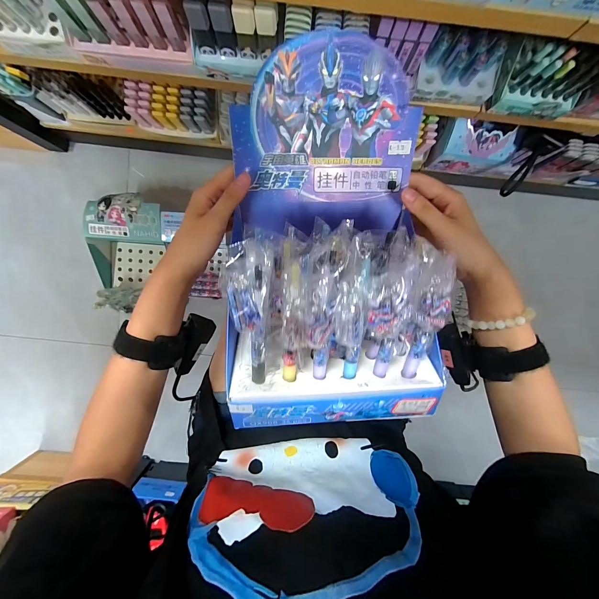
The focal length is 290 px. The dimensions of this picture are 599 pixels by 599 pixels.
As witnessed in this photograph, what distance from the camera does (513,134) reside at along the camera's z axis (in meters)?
0.598

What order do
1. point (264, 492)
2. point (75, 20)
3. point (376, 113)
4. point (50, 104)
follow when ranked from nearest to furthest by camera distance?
1. point (264, 492)
2. point (376, 113)
3. point (75, 20)
4. point (50, 104)

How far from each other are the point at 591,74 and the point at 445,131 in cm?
22.8

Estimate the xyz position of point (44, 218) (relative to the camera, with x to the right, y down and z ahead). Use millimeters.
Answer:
(-697, -220, 785)

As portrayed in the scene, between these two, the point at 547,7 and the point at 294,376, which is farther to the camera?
the point at 547,7

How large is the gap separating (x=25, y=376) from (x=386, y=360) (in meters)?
1.062

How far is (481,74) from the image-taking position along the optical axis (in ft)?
1.490

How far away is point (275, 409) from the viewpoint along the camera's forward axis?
237mm

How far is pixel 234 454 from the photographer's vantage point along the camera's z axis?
0.995ft

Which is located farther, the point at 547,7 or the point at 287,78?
the point at 547,7

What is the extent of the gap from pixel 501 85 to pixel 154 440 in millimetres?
1143

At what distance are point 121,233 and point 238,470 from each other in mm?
596

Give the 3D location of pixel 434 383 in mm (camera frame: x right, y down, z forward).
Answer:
(115, 72, 245)

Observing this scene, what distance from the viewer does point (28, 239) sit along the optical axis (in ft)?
2.590

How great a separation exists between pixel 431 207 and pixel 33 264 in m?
1.010

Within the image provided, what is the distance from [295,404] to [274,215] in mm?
195

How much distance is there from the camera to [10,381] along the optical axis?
821 millimetres

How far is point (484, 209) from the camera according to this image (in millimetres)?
886

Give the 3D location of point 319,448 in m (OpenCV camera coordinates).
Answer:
(0.022, 0.159, 0.308)

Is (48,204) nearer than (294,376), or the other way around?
(294,376)

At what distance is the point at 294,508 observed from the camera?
0.755 feet

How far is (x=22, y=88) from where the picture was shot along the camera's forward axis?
547mm

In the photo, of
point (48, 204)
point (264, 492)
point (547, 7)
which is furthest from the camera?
point (48, 204)
